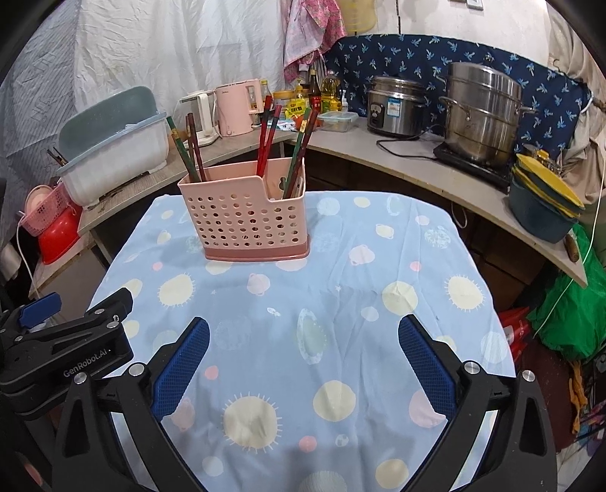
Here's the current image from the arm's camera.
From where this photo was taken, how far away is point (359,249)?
0.373 meters.
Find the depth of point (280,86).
1.016 meters.
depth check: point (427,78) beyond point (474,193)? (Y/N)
Y.
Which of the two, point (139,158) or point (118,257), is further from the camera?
Point (139,158).
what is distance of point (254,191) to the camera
0.298 meters.
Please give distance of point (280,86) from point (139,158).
0.852 meters.
